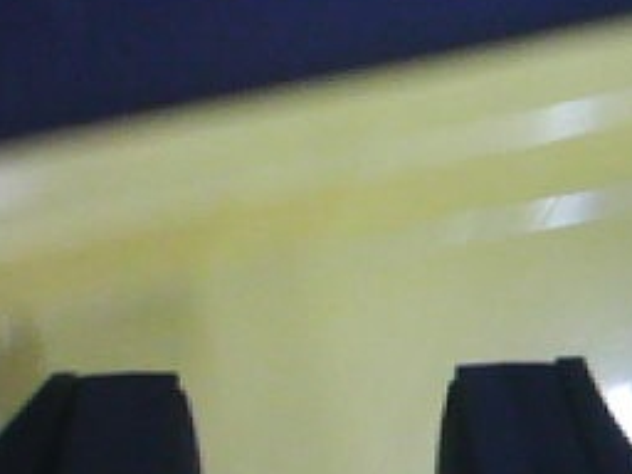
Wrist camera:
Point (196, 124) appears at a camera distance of 211 millimeters.
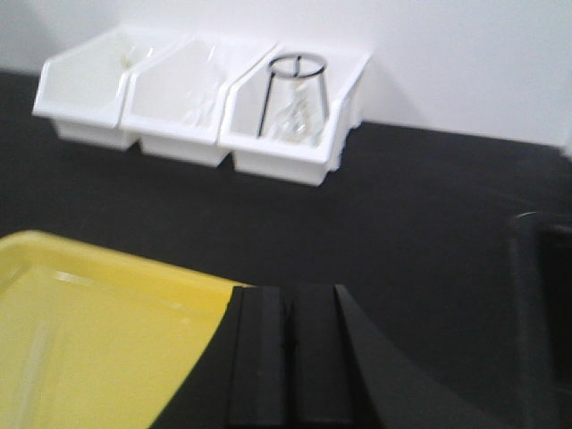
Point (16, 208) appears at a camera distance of 588 millimeters.
